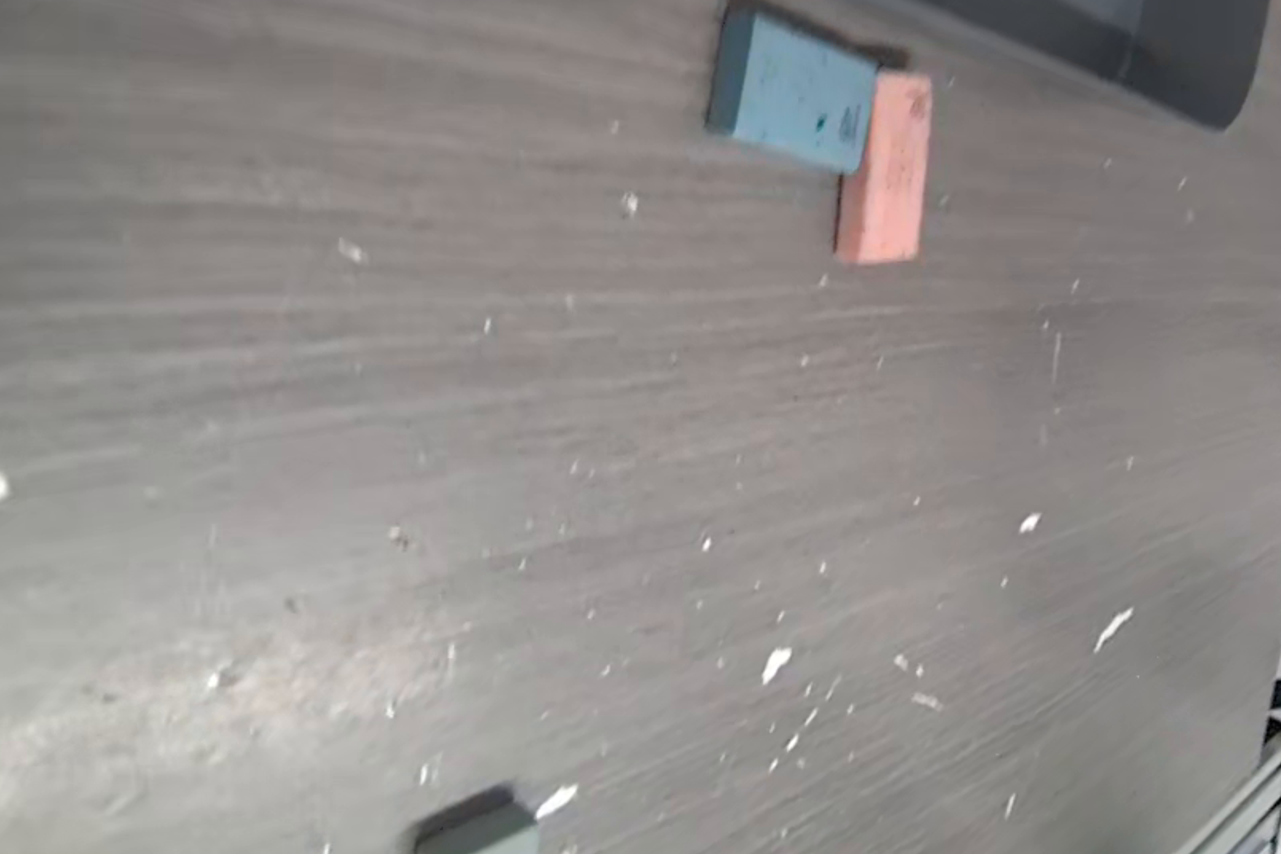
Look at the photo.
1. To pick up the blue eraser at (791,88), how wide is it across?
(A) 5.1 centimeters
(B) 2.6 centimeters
B
